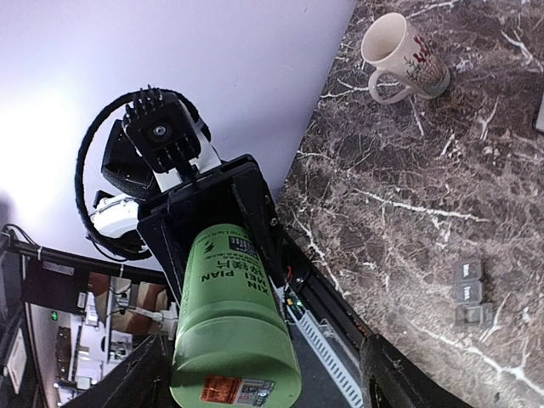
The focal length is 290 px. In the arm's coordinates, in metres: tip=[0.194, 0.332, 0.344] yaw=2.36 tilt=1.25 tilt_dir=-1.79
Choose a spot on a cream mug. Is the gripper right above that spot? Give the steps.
Cream mug: at (420, 72)
Going straight down, the gripper lands at: (265, 352)
Offset right in the picture ≈ 0.020 m
Offset up in the picture ≈ 0.343 m
Picture right, in the arm's axes = (cos(yaw), sin(yaw)) = (cos(2.36), sin(2.36)) = (-0.710, 0.704)
Picture up, in the arm's axes = (-sin(yaw), cos(yaw)) = (-0.704, -0.710)
Move = offset right · picture right + offset up · picture up = 0.020 · (-0.710, 0.704) + 0.343 · (-0.704, -0.710) = (-0.256, -0.229) m
New position = tip + move = (0.194, 0.332) + (-0.256, -0.229) = (-0.062, 0.103) m
Length of the move = √((-0.256)² + (-0.229)²) = 0.343 m
Lined up (within 0.02 m)? 0.343 ≥ 0.02, so no
